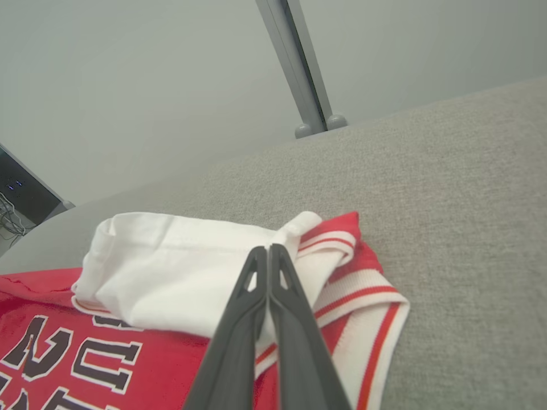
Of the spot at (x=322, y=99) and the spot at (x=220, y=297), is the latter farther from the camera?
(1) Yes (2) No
2
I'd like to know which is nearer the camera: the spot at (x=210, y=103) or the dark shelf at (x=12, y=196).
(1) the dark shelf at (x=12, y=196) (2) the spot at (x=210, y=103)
2
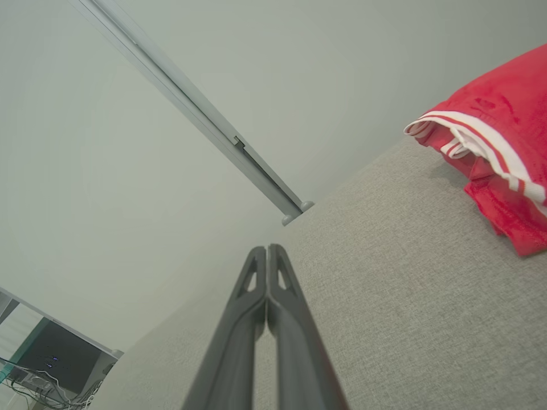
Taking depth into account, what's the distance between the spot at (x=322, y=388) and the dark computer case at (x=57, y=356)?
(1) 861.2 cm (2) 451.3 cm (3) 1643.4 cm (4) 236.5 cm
4
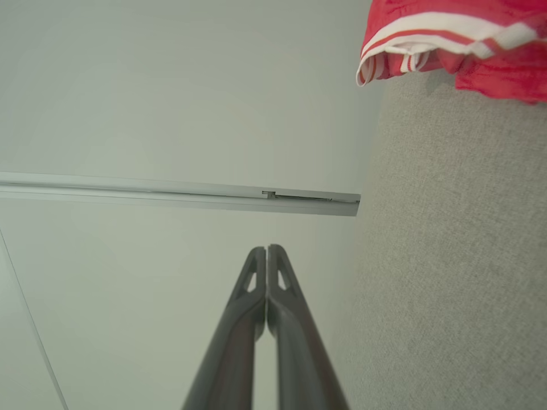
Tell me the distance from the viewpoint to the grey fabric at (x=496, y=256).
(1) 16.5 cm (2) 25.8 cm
1
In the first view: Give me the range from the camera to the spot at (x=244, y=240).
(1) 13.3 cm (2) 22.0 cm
1
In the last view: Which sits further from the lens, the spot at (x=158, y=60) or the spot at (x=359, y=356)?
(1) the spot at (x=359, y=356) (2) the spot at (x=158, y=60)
2
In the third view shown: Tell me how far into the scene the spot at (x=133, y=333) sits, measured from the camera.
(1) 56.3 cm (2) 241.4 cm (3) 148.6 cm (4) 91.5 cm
4
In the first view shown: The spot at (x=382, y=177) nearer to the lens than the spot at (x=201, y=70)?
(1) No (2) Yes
2
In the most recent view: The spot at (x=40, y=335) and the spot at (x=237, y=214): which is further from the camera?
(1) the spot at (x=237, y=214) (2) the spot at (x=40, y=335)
2
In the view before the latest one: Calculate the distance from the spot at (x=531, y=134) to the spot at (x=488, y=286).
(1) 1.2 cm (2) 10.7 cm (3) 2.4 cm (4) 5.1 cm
2
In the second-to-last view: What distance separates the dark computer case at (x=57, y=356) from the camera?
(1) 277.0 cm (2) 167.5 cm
2
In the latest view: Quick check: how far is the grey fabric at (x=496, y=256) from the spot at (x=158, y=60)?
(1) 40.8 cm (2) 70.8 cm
2
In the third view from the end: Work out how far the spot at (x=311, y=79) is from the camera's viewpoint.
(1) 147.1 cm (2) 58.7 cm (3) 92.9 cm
2
